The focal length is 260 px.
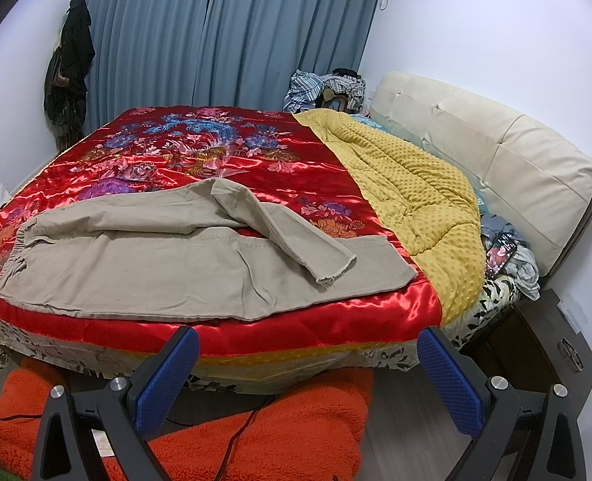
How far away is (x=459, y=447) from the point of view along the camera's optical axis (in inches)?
20.22

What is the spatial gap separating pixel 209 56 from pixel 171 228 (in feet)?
7.82

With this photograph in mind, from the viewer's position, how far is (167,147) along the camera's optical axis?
0.86 m

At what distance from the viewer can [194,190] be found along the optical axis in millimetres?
599

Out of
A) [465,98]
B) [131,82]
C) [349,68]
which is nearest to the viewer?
[465,98]

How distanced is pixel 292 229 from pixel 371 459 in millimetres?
684

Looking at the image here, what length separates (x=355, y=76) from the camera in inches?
84.81

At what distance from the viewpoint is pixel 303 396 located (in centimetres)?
37.1

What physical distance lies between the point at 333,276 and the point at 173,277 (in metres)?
0.28

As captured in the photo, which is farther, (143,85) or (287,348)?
(143,85)

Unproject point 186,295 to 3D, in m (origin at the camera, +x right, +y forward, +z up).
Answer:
(-0.172, 0.368, -0.085)

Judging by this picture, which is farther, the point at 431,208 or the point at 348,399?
the point at 431,208

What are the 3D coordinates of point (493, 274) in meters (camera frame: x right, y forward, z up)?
(0.575, 0.577, -0.093)

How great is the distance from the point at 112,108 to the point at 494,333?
134.65 inches

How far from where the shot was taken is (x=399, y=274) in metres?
0.48

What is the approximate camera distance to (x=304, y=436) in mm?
253

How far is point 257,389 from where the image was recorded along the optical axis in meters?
0.46

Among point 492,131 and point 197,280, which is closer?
point 197,280

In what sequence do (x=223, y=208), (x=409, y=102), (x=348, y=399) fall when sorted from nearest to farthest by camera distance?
(x=348, y=399)
(x=223, y=208)
(x=409, y=102)

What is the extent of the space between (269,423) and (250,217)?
39.0 cm

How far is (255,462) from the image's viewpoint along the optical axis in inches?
7.67

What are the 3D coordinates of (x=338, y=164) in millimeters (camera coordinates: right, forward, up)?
(163, 966, 301)

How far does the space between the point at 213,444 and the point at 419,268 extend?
19.98 inches
